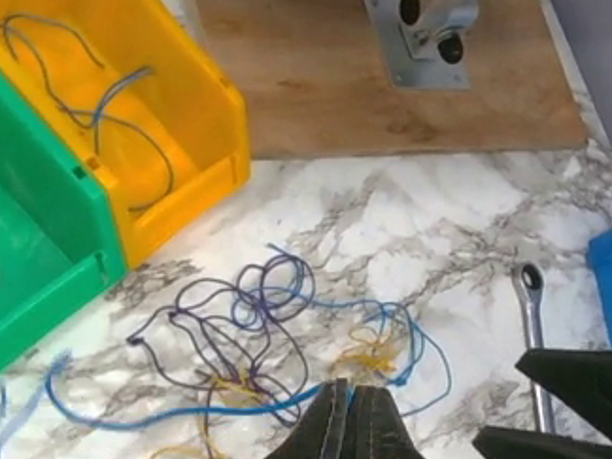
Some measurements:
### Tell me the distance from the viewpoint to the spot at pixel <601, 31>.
87 cm.

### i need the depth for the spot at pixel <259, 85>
60 cm.

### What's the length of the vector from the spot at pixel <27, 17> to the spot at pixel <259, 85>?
17 cm.

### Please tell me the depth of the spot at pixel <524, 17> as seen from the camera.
82 cm.

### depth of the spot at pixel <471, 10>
67 cm.

